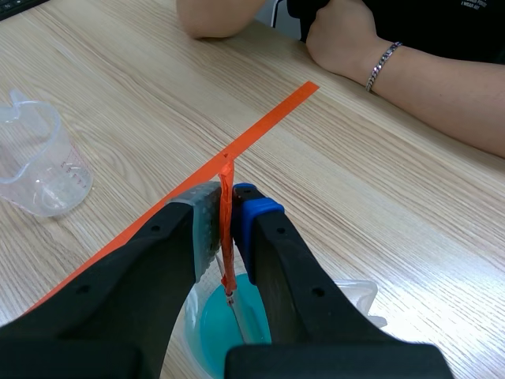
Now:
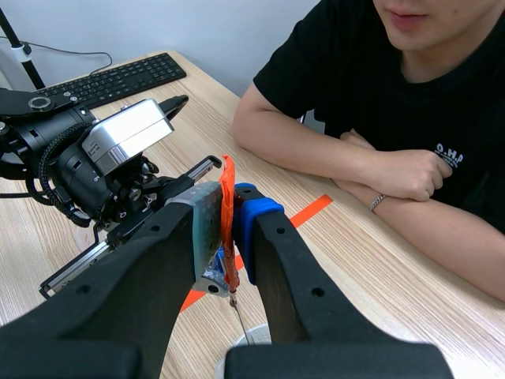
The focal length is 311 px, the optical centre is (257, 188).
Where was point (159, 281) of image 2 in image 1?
on the gripper
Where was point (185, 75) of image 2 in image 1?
out of view
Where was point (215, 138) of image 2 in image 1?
[160, 35]
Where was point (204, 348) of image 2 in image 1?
hidden
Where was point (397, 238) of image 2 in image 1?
[407, 120]
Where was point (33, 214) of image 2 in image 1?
out of view
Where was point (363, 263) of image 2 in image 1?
[366, 155]
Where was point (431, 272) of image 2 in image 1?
[455, 155]
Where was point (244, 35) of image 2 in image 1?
out of view
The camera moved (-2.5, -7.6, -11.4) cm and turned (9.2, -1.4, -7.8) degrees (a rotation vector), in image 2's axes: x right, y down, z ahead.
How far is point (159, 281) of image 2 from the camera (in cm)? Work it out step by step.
Match in image 1: it moves with the camera, so can't triangulate
Estimated depth ≈ 8.4 cm
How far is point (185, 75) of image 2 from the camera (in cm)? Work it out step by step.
Match in image 1: out of view, so can't triangulate
Estimated depth ≈ 78.3 cm
